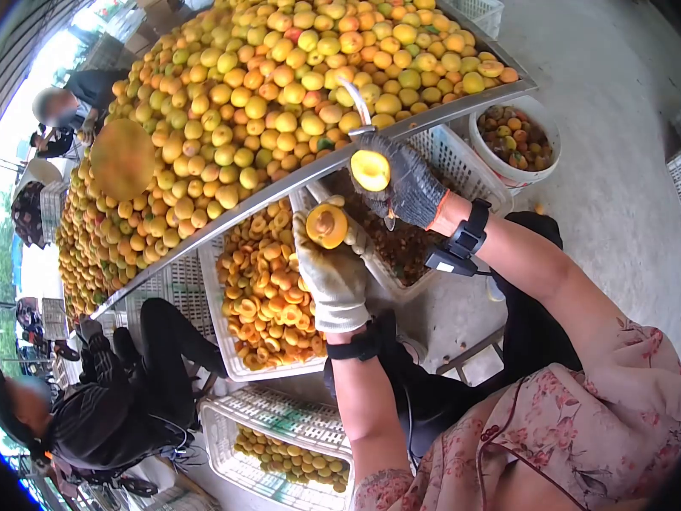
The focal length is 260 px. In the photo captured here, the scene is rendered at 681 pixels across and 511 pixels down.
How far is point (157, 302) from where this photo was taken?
659 mm

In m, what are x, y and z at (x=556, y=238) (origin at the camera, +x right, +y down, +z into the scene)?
(0.349, -0.023, 0.314)

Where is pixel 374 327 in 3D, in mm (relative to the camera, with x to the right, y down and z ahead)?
(45, 97, 343)

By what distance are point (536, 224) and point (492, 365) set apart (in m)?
0.550

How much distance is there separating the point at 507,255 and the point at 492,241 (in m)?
0.027

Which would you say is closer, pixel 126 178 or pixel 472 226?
pixel 472 226

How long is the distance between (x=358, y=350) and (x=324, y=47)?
1.627 ft

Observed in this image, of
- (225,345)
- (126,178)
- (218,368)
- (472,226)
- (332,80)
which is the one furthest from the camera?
(218,368)

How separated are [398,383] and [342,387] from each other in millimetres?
103

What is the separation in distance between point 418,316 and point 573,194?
2.227 feet

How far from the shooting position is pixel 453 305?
0.732 meters

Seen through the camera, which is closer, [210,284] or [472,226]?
[472,226]

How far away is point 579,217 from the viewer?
586 millimetres

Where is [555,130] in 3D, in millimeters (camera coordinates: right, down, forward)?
(559, -316, 444)

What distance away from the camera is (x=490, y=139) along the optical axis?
552mm

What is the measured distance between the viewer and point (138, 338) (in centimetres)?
81.1

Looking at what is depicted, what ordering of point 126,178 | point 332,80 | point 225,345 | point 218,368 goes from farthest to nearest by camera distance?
point 218,368 → point 225,345 → point 126,178 → point 332,80

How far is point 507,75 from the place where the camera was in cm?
32.1

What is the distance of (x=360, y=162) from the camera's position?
0.281 metres

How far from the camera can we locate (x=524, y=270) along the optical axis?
25.5cm

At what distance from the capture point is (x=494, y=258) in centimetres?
26.7

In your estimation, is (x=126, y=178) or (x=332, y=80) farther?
(x=126, y=178)

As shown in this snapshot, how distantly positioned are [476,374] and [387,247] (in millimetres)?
500
